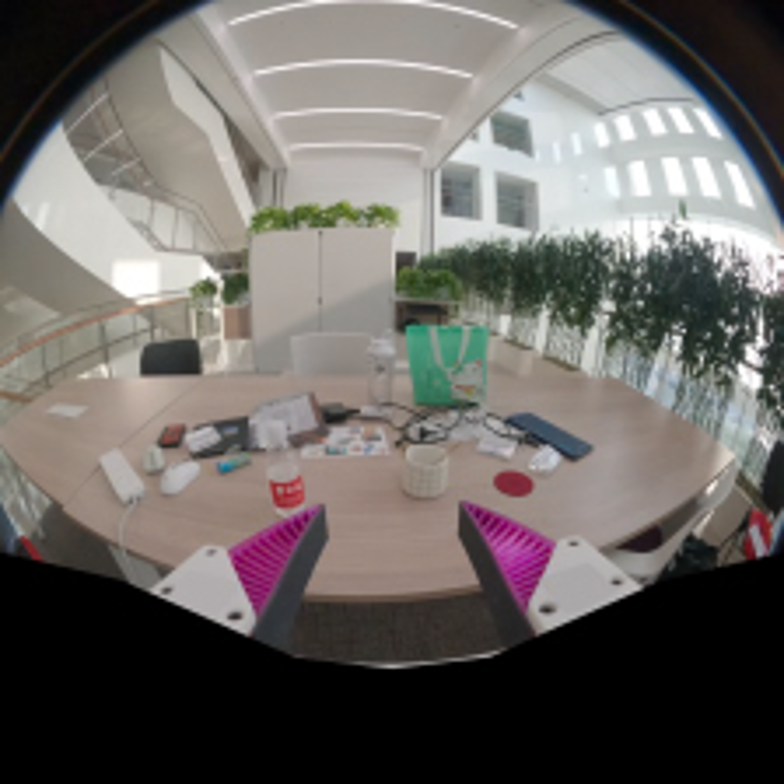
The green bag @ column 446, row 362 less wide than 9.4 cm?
nope

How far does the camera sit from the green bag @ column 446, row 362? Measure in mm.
910 mm

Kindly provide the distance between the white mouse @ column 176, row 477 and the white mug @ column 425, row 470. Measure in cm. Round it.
50 cm

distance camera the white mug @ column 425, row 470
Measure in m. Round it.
0.53 m

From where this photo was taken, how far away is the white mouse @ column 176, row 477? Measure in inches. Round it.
19 in

